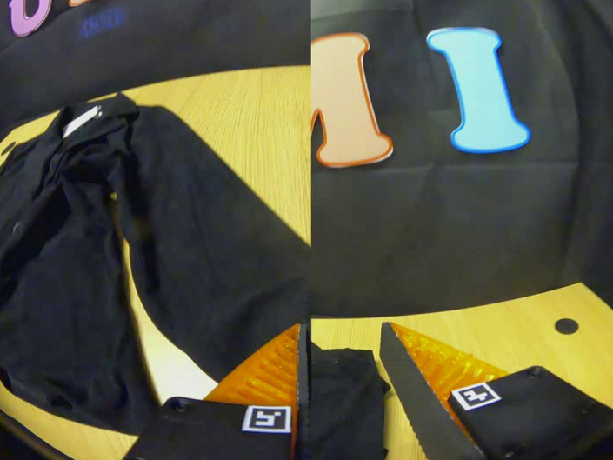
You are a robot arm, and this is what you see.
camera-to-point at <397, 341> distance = 12 cm.
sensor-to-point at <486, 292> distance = 48 cm.
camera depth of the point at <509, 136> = 41 cm.
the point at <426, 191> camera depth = 49 cm.
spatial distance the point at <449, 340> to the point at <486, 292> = 16 cm.
